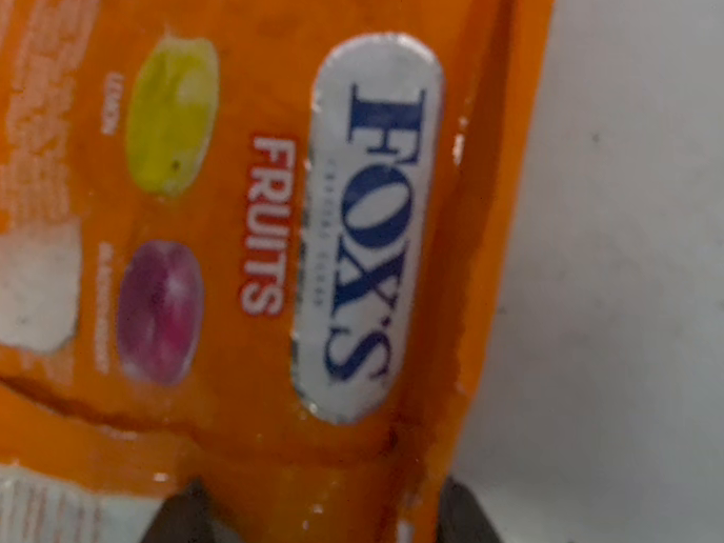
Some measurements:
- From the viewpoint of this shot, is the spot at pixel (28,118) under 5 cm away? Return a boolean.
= false
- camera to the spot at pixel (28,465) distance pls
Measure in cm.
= 9.4
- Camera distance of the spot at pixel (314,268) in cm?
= 7.8
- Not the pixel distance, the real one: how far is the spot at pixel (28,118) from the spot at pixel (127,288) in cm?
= 2.3
